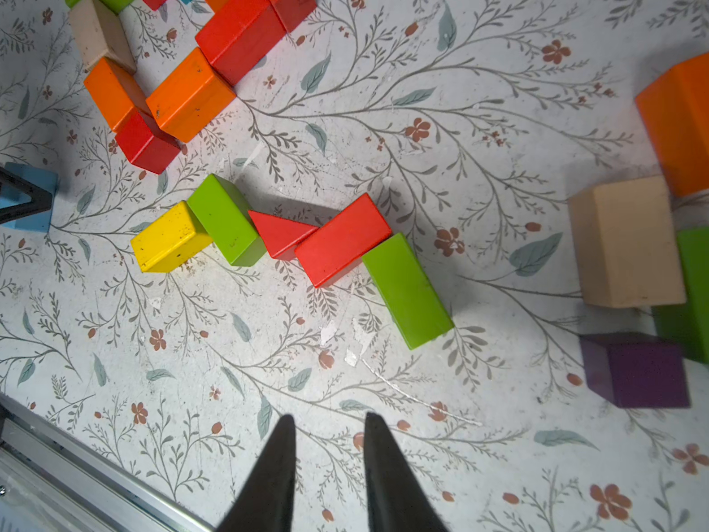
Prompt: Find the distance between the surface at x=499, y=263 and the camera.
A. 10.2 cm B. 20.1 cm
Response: B

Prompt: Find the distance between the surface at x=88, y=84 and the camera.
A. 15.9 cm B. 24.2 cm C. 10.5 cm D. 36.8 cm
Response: B

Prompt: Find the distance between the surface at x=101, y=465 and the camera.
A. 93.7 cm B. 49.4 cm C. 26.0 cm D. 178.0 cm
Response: C

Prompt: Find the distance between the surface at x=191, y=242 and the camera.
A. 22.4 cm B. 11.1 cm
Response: A

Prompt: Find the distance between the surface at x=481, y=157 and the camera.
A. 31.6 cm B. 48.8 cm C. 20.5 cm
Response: C

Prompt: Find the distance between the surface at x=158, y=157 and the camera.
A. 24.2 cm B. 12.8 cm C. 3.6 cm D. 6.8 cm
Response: A

